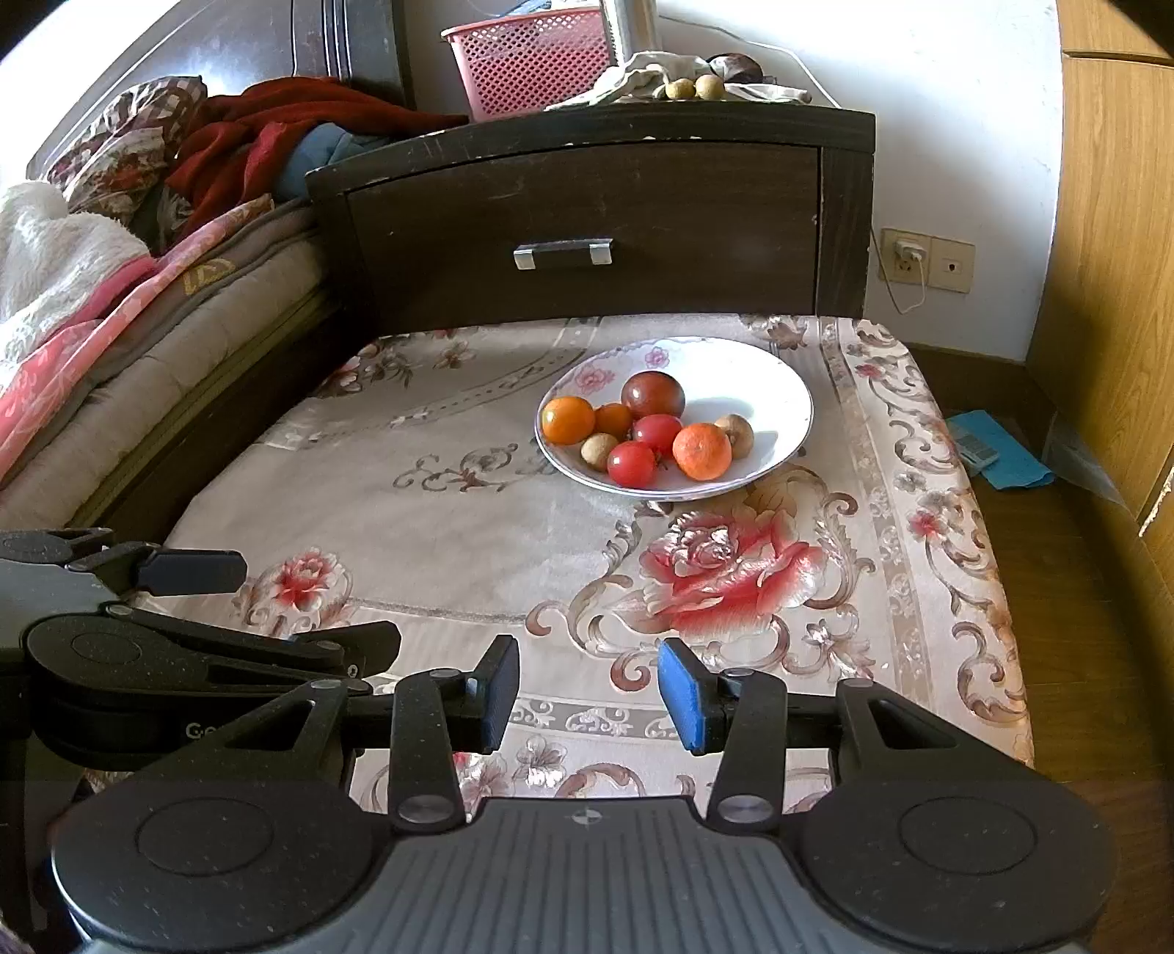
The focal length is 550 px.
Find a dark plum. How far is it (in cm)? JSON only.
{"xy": [652, 394], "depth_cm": 34.8}
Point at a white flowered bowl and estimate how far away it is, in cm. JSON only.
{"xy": [771, 388], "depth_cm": 36.4}
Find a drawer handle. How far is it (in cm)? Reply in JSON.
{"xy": [563, 251], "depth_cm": 44.8}
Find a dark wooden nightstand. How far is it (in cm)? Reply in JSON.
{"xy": [587, 219], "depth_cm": 43.7}
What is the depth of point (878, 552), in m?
0.274
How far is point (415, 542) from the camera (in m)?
0.344
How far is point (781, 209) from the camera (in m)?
0.390
